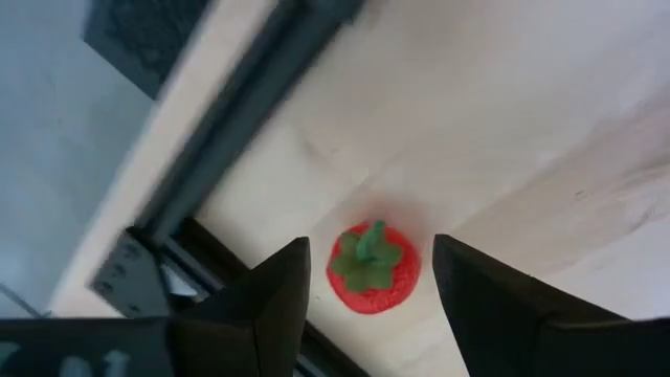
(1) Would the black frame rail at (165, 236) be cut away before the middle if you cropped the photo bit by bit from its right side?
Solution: No.
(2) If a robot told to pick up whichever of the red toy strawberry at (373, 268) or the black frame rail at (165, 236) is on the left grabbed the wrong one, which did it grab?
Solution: The red toy strawberry.
